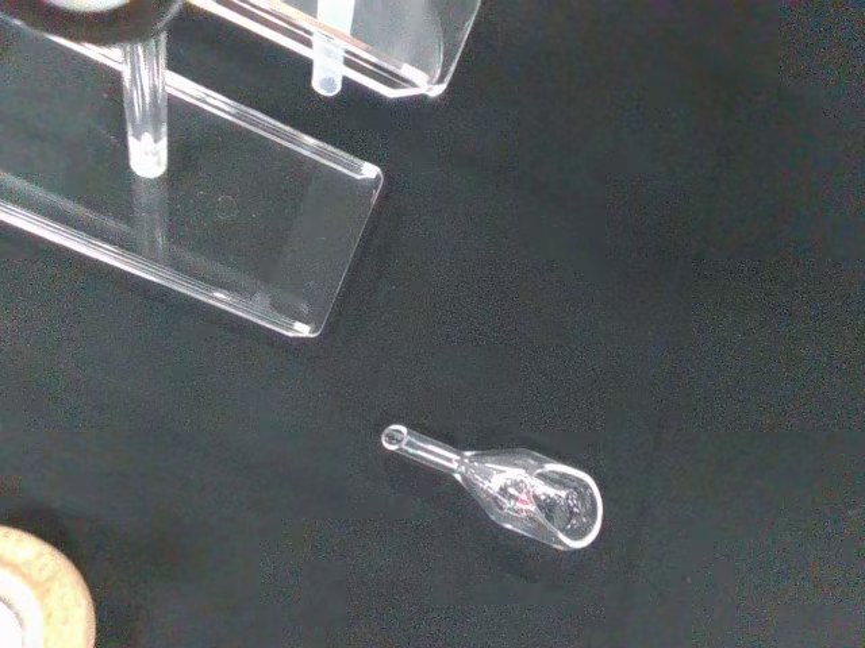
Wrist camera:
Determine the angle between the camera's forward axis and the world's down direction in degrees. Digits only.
25
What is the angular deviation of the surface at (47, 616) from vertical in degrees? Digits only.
63
